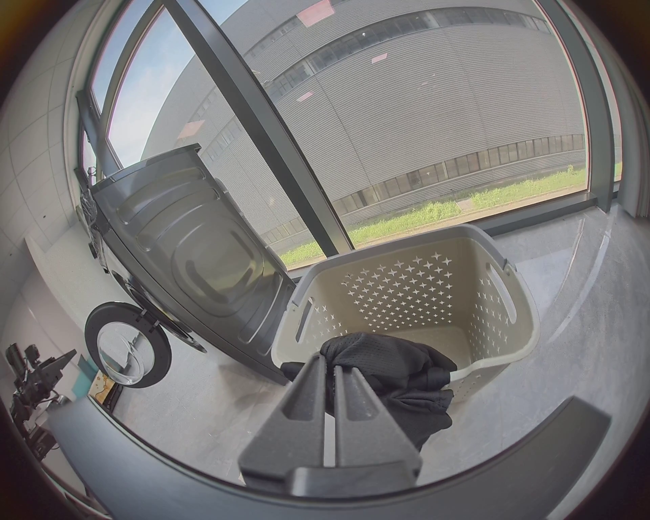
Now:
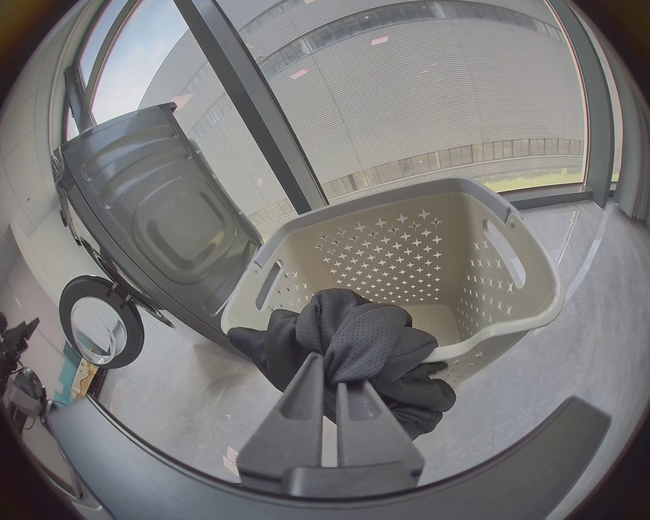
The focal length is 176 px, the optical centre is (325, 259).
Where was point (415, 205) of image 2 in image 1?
[428, 248]
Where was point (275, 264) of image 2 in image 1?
[308, 301]
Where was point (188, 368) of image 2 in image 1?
[213, 388]
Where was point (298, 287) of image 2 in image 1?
[327, 319]
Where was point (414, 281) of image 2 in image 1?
[429, 308]
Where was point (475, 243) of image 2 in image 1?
[480, 279]
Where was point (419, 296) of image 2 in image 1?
[434, 320]
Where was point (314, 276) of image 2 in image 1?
[340, 307]
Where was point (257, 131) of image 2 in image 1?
[278, 171]
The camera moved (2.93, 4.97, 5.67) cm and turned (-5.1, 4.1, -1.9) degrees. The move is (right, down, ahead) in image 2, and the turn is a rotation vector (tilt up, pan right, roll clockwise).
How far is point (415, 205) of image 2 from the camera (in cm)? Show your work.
In image 1: (428, 248)
Lens distortion: too large to triangulate
Depth by eye ≈ 27.9 cm
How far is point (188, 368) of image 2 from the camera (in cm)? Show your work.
In image 1: (213, 388)
Lens distortion: too large to triangulate
Depth by eye ≈ 66.1 cm
